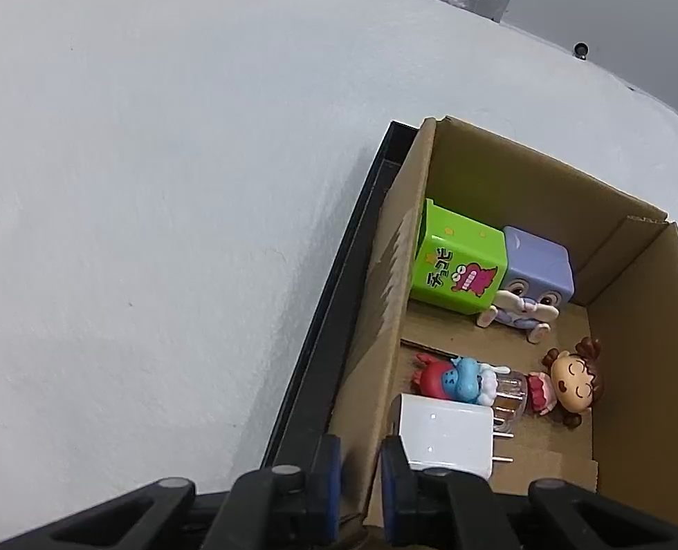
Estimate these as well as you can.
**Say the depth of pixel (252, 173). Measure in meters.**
About 0.324 m.

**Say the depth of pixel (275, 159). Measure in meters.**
About 0.334 m.

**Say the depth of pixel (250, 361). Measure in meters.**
About 0.253 m.

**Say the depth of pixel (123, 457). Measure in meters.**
About 0.214 m.

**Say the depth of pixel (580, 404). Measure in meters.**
About 0.236 m.

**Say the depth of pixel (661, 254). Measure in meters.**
About 0.238 m.

